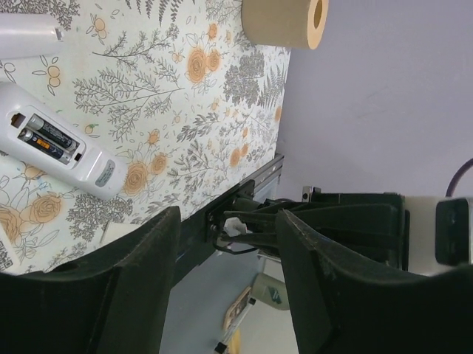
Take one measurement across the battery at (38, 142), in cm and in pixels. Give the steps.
Physical span: about 4.3 cm
Opposite edges: (20, 132), (69, 160)
Apparent span = sqrt((69 - 20)^2 + (160 - 132)^2) = 56 px
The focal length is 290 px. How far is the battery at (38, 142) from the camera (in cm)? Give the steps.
Distance from the camera = focal length * physical span / apparent span = 290 * 4.3 / 56 = 22.3 cm
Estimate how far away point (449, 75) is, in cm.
59.1
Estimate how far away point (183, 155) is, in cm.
41.9
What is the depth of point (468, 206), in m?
0.171
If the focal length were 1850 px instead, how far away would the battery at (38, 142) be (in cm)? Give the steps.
Distance from the camera = focal length * physical span / apparent span = 1850 * 4.3 / 56 = 142.1 cm
